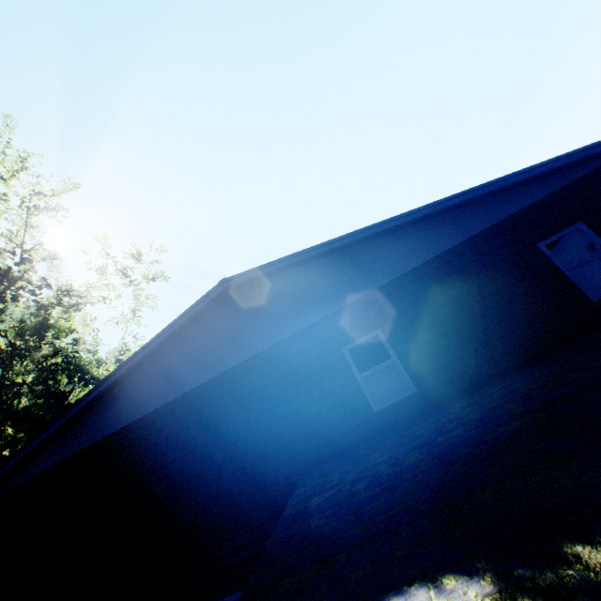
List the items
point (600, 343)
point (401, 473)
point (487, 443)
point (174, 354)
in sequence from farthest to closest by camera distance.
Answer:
point (174, 354) > point (600, 343) > point (401, 473) > point (487, 443)

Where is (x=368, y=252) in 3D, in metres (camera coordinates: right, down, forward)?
(1.80, -1.28, 7.96)

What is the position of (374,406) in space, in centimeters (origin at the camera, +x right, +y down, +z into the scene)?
(164, 235, 668)

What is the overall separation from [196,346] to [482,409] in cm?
696

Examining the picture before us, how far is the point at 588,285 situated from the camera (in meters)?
9.91

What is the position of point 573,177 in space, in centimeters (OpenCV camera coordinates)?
(641, -288, 707)

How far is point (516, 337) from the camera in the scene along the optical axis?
6.33m

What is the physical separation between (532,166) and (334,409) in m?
7.13

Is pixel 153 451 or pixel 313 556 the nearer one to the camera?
pixel 313 556

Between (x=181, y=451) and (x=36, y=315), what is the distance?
33.3 ft

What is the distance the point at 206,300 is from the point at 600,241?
368 inches

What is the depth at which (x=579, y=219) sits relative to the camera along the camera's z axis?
673 cm

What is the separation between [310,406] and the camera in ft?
23.3

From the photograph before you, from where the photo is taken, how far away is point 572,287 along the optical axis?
633 centimetres

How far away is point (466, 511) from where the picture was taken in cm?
281

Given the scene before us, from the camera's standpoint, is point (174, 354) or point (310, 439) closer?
point (310, 439)

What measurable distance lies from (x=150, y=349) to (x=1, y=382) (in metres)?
40.8

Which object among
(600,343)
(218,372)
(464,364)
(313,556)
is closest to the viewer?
(313,556)

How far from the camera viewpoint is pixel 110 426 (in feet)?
27.9

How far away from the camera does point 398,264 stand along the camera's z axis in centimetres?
761

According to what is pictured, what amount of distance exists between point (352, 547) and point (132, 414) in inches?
293

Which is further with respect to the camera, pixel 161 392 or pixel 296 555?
pixel 161 392

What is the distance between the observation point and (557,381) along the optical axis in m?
4.56
